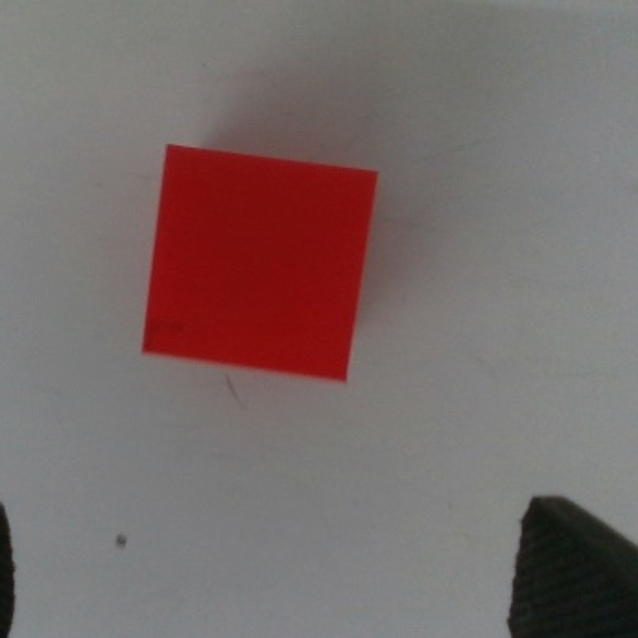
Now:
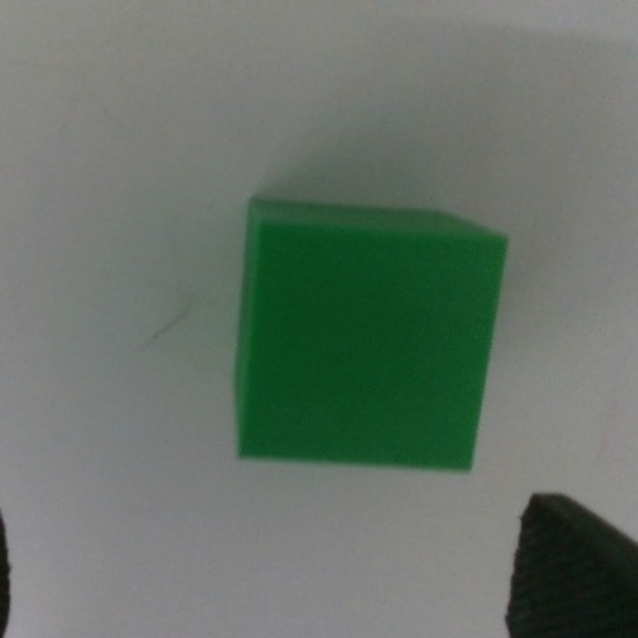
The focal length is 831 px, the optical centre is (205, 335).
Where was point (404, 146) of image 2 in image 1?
out of view
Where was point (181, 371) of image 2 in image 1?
out of view
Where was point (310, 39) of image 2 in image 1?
out of view
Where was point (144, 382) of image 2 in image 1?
out of view
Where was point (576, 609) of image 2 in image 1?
on the gripper
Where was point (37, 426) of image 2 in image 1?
out of view
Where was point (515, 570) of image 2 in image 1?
on the gripper
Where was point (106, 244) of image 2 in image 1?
out of view
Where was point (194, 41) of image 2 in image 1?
out of view
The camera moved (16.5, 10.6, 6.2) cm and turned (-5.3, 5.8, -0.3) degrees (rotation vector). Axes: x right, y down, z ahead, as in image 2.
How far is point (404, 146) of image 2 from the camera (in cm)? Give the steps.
Same point in image 1: out of view, so can't triangulate
Estimated depth ≈ 20.1 cm
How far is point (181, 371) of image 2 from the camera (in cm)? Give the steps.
Same point in image 1: out of view, so can't triangulate
Estimated depth ≈ 21.5 cm
